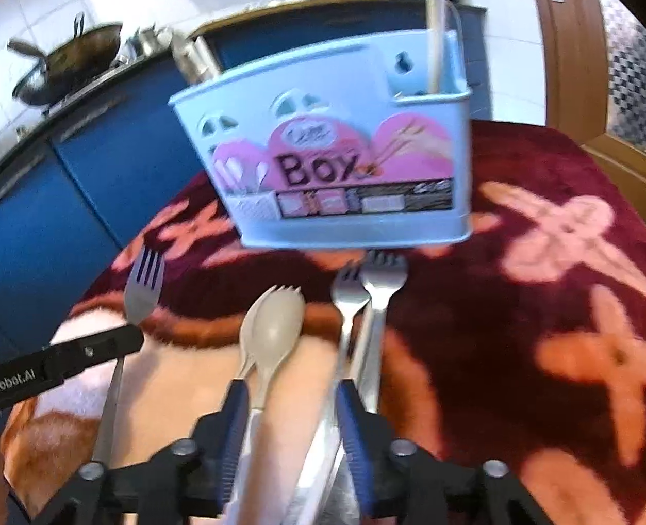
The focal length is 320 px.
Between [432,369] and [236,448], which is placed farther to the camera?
[432,369]

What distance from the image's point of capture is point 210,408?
5.77 inches

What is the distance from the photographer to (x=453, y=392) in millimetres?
127

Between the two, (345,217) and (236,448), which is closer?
(236,448)

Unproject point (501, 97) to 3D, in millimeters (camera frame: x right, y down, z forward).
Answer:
(865, -820, 1197)

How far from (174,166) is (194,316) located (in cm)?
51.7

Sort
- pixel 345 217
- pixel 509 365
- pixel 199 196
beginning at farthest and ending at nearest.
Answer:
pixel 199 196 → pixel 345 217 → pixel 509 365

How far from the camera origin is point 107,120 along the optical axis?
46.6 centimetres

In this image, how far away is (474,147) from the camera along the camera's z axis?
319mm

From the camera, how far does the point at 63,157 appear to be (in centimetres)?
43.4

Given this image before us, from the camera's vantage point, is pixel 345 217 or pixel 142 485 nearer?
pixel 142 485

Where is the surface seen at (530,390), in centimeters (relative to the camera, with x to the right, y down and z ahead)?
(9.9, 5.4, 11.6)

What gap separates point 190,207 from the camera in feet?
1.200

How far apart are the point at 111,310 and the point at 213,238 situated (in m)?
0.118

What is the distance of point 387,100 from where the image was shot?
15.7cm

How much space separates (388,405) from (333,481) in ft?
0.139

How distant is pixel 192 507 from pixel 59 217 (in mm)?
664

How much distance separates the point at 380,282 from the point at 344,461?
0.098 meters

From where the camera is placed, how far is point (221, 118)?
18.7 centimetres

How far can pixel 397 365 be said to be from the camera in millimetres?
145

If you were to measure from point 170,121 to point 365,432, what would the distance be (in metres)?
0.664

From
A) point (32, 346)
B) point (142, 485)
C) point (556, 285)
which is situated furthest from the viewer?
point (32, 346)

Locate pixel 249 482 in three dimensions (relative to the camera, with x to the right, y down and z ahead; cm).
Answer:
(-3.1, 9.7, 11.3)
